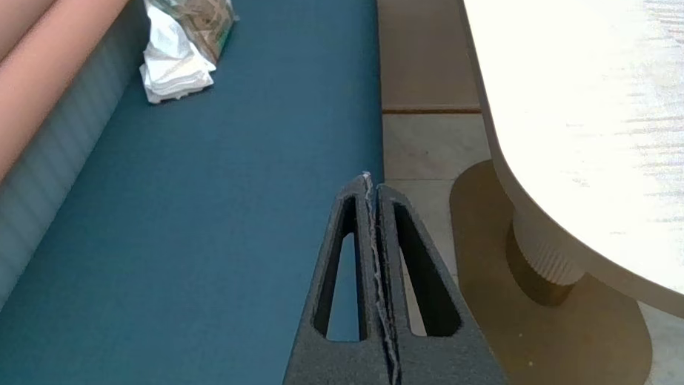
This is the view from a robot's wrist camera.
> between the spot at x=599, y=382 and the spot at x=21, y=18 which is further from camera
spot at x=599, y=382
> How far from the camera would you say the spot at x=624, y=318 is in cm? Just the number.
112.3
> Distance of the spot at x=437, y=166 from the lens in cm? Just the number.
154.5
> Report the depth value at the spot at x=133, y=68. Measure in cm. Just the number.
107.2
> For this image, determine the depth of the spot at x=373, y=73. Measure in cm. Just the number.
106.3
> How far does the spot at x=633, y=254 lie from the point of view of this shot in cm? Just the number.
30.7
